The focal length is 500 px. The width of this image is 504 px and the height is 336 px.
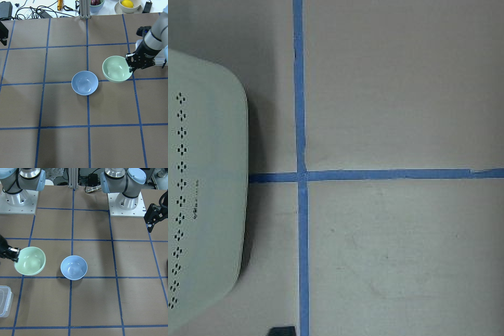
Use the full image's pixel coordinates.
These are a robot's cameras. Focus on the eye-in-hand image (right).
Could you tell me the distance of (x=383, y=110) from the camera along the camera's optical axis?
515 mm

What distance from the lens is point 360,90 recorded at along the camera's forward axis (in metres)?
0.520

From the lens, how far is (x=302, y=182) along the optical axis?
53.7 centimetres

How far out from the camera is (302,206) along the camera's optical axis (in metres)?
0.538

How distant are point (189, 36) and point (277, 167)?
16.8 cm

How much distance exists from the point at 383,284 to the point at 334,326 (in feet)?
0.225

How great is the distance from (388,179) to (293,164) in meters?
0.102

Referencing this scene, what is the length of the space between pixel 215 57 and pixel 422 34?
22.0 cm

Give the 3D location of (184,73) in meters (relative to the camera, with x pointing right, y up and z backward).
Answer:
(-0.121, 0.077, -0.428)

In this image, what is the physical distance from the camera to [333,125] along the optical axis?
20.77 inches

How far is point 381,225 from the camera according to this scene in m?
0.521

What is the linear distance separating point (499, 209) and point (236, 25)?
33.4 cm

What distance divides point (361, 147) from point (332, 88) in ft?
0.226

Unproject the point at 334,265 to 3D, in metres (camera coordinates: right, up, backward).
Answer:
(-0.001, -0.101, -0.533)

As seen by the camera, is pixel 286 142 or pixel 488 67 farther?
pixel 286 142

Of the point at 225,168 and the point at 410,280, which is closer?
the point at 225,168

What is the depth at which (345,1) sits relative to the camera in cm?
51.9

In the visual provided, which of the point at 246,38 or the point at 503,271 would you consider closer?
the point at 503,271

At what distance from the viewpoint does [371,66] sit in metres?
0.516

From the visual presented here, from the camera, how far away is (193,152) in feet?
1.413

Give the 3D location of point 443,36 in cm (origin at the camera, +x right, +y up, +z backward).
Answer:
(10.9, 13.4, -49.8)
